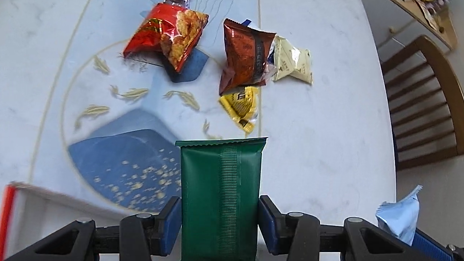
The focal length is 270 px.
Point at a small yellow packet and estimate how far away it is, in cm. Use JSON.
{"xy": [241, 108], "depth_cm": 35.9}
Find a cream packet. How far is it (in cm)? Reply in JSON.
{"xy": [292, 61], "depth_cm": 39.6}
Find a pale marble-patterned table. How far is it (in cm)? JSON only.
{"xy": [324, 143], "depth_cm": 41.4}
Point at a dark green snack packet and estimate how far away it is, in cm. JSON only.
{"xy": [221, 204], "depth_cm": 14.7}
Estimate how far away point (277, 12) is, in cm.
47.2
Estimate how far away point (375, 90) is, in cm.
50.1
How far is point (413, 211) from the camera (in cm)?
14.2
